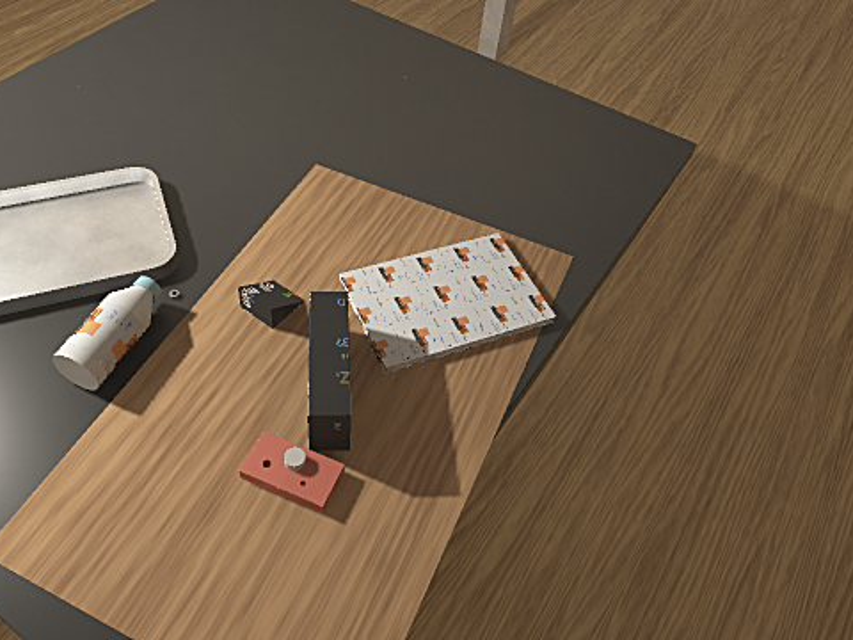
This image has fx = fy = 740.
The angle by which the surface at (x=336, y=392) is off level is 0°.
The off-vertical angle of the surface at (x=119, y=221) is 90°.
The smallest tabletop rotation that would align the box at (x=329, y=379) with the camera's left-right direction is 85°.
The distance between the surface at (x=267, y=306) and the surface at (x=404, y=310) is 16 centimetres.
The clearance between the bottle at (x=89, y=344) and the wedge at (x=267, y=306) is 9 centimetres.
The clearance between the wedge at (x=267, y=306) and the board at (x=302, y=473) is 14 centimetres.
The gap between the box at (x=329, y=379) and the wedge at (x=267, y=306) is 3 centimetres.
